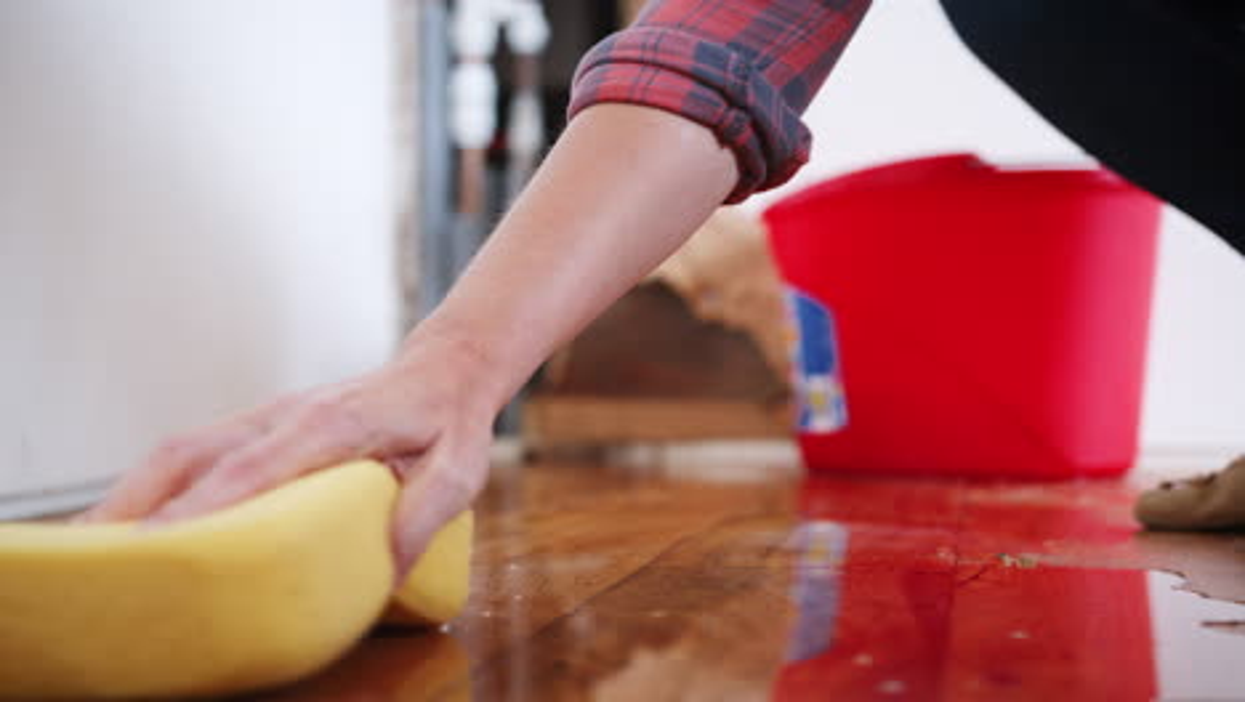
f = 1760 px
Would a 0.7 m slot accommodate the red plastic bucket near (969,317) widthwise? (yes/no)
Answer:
Yes
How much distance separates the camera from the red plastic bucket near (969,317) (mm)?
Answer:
1580
